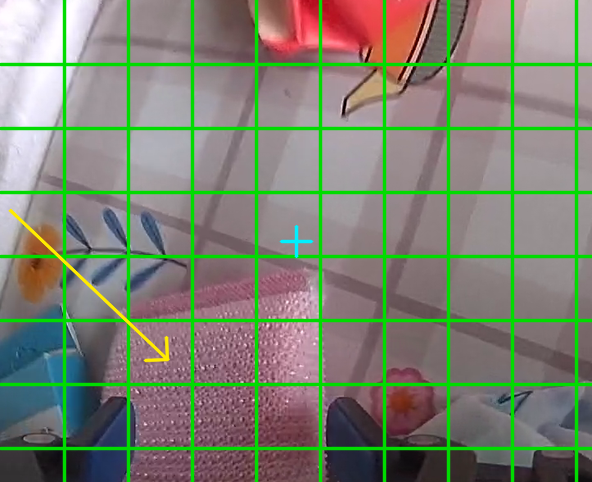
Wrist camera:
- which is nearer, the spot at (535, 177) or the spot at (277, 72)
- The spot at (535, 177).
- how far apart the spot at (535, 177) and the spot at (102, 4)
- 0.224 m.
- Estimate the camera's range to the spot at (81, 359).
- 0.239 m.
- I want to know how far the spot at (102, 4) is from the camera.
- 0.284 m.
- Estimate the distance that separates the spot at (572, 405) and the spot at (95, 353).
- 0.186 m.
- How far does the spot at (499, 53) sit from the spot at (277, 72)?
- 0.085 m.
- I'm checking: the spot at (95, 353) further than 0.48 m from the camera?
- No.
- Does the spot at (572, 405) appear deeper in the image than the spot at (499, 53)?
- No.
